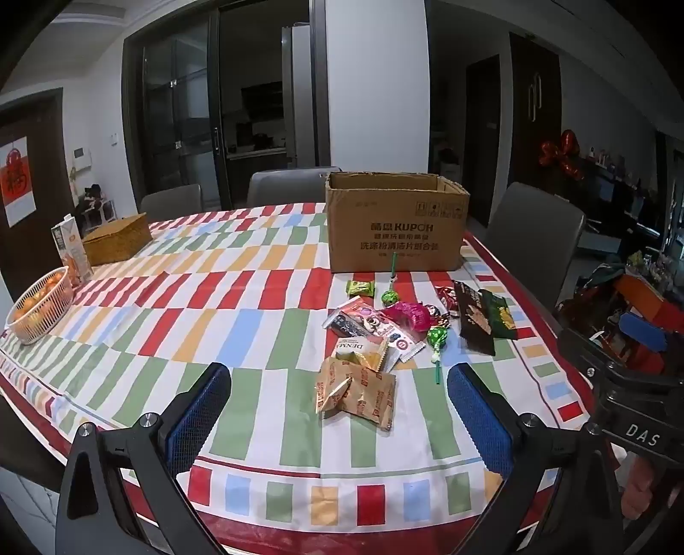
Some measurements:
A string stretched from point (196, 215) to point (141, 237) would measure 25.0cm.
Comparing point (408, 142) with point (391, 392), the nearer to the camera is point (391, 392).
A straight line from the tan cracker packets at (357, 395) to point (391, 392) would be 4.1cm long.
